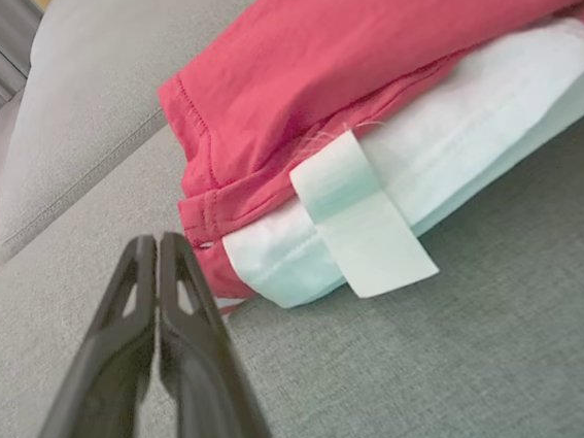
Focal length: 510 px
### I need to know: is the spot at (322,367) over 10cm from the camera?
Yes

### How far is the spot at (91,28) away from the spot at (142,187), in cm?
76.8cm

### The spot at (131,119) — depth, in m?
0.564m

